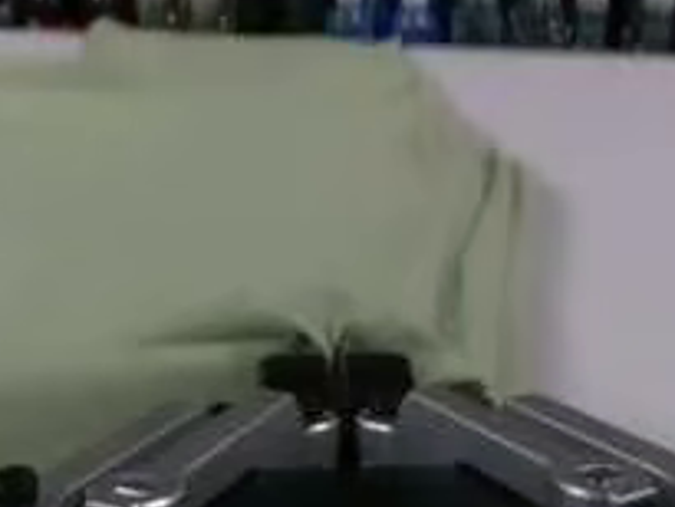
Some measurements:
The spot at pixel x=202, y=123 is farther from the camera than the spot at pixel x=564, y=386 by 146 mm.
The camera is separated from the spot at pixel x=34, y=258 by 428 mm.
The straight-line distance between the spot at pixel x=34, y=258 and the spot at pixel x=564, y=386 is 206 mm.
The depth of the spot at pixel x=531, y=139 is 523 mm.
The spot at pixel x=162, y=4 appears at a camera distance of 1359 mm.
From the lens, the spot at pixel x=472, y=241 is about 435 mm away.
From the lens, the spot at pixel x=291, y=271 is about 422 mm away.
